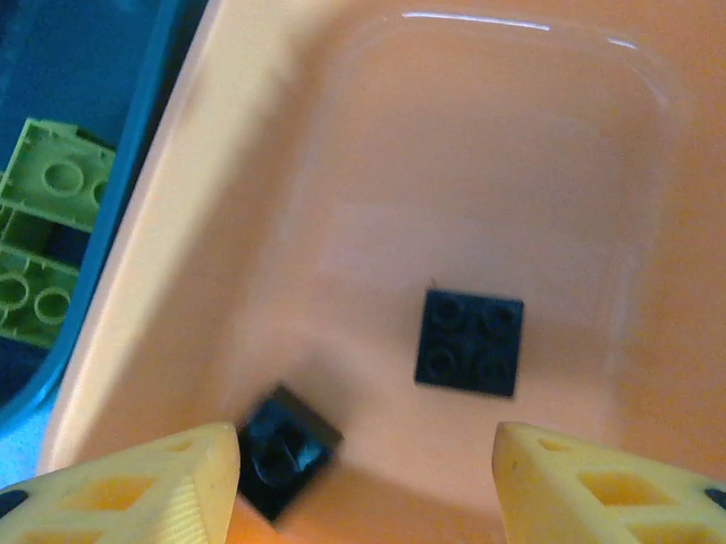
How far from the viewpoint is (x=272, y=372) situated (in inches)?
6.76

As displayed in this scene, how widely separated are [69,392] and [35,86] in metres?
0.18

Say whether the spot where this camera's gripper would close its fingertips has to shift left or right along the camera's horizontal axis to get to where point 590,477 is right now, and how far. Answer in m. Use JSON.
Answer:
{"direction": "right", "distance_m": 0.035}

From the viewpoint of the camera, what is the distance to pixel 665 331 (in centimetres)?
13.4

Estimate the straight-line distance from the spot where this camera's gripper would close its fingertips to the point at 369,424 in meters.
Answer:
0.07

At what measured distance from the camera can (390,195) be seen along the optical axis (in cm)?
17.4

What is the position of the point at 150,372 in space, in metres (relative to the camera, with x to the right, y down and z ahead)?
(-0.068, 0.030, 0.141)

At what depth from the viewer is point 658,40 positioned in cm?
15.4

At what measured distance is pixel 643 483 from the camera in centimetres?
6.8

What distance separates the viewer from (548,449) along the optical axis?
0.255 ft

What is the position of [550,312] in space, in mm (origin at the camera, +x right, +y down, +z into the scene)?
(66, 12, 156)

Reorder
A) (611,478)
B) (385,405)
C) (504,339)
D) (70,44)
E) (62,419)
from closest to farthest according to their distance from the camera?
(611,478), (62,419), (504,339), (385,405), (70,44)

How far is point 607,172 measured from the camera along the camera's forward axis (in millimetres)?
159

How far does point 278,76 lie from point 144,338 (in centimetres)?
10.3

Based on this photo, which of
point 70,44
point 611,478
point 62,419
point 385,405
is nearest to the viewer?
point 611,478

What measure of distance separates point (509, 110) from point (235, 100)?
0.10 metres

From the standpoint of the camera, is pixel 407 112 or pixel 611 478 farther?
pixel 407 112

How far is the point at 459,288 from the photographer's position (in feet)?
0.54

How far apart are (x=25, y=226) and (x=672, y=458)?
0.799ft

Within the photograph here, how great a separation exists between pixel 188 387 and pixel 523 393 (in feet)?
0.39

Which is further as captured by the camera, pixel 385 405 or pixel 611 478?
pixel 385 405

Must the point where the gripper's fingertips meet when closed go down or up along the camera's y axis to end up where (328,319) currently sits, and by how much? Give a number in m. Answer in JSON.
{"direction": "up", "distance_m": 0.019}

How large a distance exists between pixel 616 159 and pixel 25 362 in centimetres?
25.3

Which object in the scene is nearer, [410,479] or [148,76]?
[148,76]

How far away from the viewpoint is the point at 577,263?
0.513ft

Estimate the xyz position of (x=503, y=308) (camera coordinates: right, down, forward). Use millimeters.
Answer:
(44, 10, 140)

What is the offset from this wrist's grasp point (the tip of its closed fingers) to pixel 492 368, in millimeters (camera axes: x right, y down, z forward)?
(40, -7, 46)
